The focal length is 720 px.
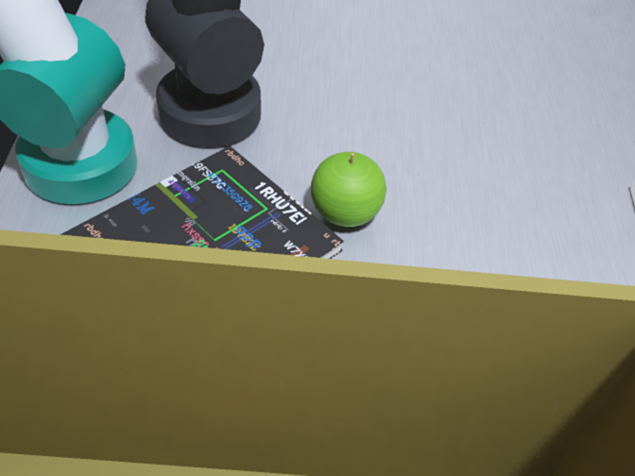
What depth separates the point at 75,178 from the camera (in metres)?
0.606

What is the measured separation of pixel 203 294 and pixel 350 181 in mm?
276

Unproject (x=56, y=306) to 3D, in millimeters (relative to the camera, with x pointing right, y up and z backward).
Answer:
(-124, -32, -348)

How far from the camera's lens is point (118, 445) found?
18.10 inches

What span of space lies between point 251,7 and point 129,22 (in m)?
0.140

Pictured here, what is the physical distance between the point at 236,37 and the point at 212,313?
343mm

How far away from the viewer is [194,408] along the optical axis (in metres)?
0.416

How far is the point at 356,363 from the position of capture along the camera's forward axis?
1.205ft

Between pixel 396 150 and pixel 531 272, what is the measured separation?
0.182m

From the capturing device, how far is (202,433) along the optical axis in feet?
1.444

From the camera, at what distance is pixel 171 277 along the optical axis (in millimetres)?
324

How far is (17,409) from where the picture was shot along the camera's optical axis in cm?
43.1

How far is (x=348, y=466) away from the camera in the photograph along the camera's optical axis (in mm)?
462

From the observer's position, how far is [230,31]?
1.993 feet

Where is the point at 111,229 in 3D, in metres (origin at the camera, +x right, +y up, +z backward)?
(-0.169, 0.007, -0.597)

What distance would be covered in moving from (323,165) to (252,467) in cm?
25.3

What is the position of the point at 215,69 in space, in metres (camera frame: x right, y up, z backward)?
(-0.088, 0.146, -0.626)
